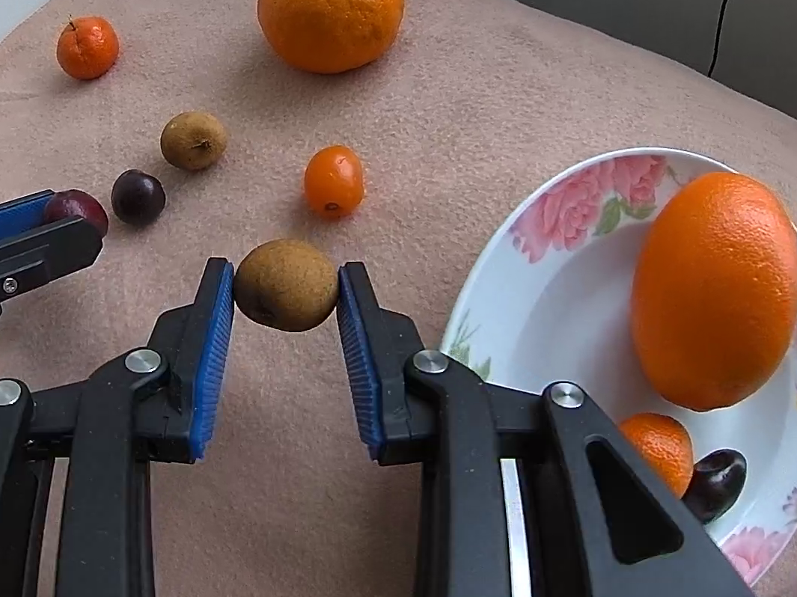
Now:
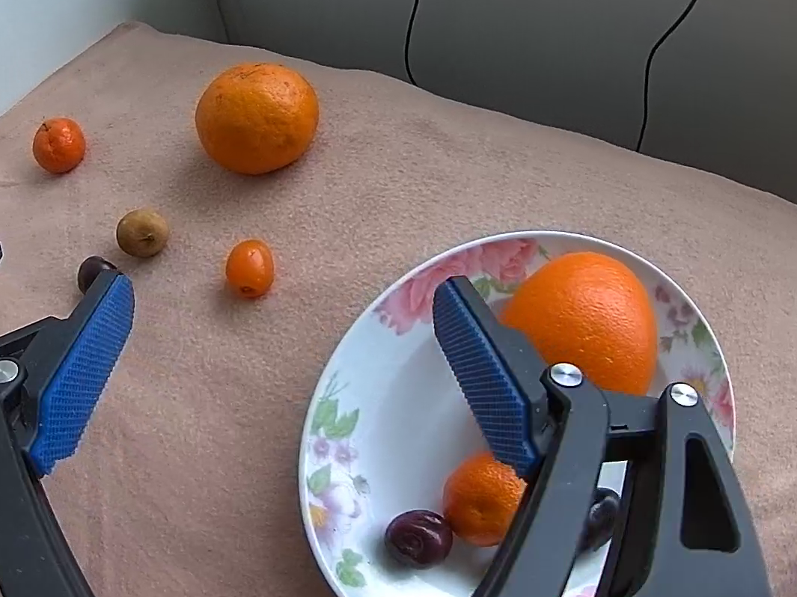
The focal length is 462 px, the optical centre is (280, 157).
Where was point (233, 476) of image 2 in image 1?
[318, 448]
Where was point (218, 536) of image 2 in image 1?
[300, 527]
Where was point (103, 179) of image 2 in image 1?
[141, 84]
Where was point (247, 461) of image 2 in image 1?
[336, 428]
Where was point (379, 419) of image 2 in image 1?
[512, 369]
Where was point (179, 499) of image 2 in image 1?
[248, 480]
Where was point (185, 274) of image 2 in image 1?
[248, 190]
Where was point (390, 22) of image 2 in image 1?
out of view
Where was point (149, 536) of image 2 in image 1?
[208, 527]
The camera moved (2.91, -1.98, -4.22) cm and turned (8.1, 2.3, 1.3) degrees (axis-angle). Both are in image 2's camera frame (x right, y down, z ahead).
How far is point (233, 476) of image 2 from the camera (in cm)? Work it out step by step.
Same point in image 1: (318, 448)
Lens distortion: too large to triangulate
Estimated depth: about 15.5 cm
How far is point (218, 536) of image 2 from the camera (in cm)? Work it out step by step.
Same point in image 1: (300, 527)
Lens distortion: too large to triangulate
Estimated depth: about 13.5 cm
